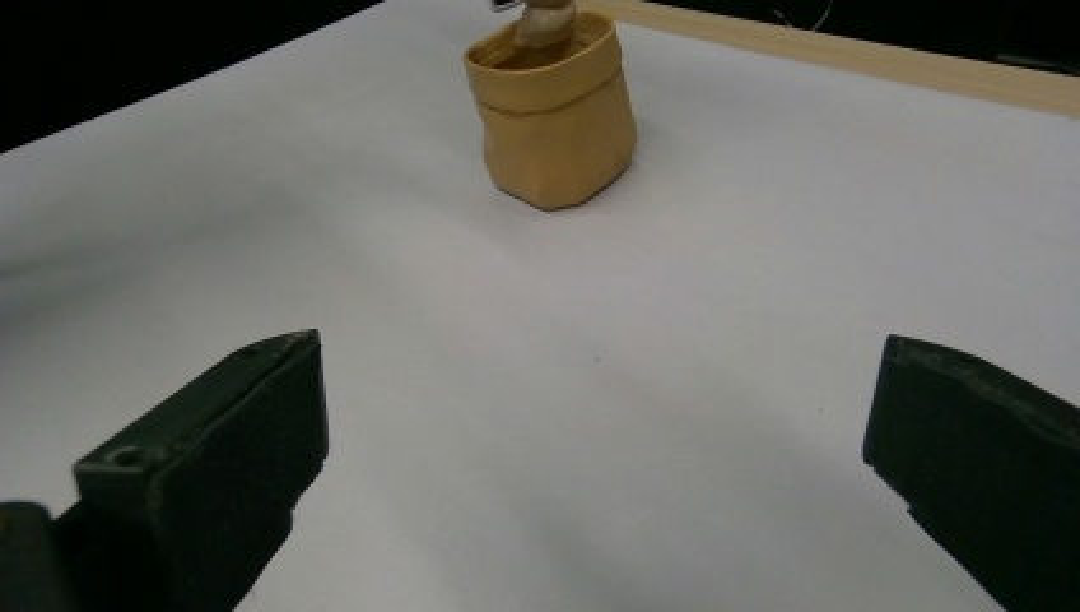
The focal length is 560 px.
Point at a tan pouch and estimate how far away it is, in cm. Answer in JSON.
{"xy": [554, 100], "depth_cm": 25.3}
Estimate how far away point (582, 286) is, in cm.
25.5
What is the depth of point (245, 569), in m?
0.069
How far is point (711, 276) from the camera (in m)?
0.246
